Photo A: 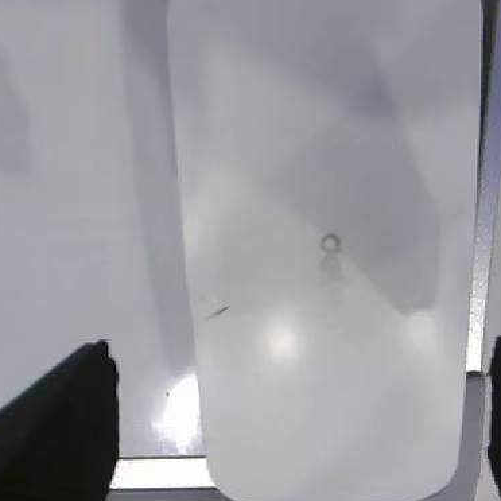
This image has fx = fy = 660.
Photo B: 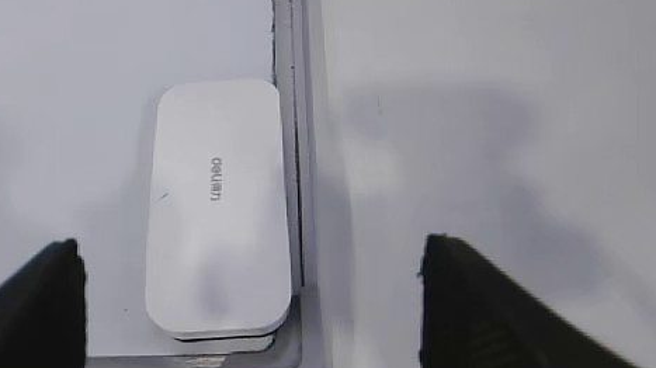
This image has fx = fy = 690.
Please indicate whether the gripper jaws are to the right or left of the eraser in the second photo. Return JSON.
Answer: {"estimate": "right"}
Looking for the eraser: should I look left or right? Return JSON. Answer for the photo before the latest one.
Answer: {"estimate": "right"}
